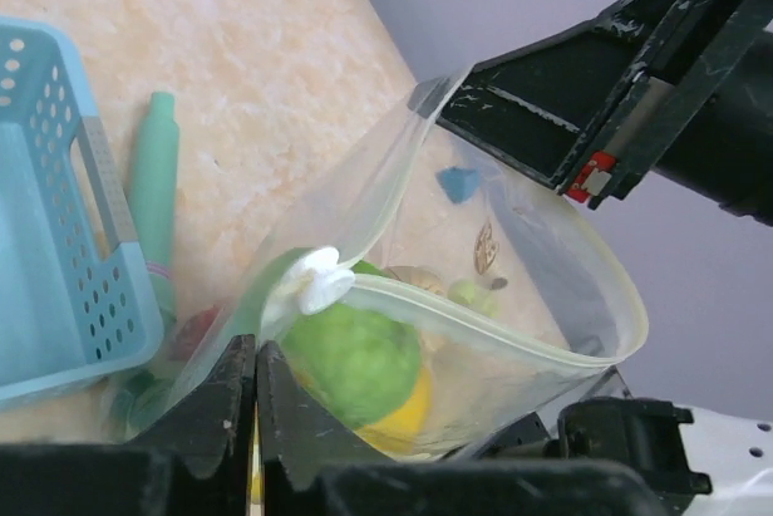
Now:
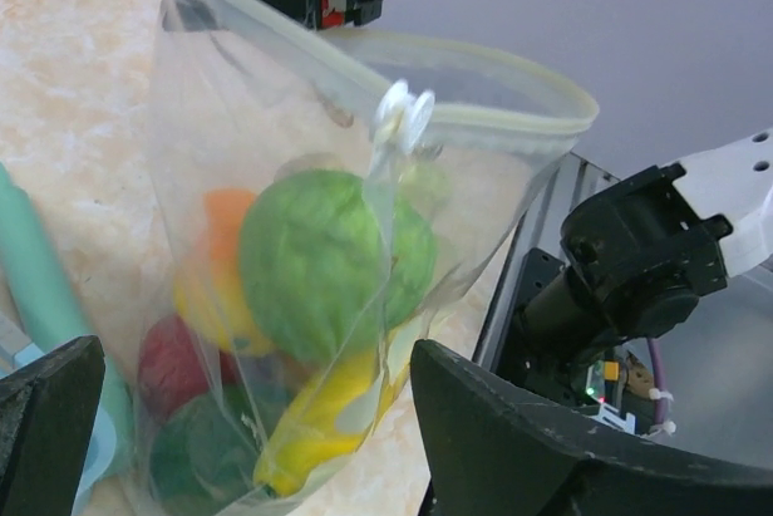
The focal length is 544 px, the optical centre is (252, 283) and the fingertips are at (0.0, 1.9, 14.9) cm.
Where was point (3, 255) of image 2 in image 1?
[138, 162]
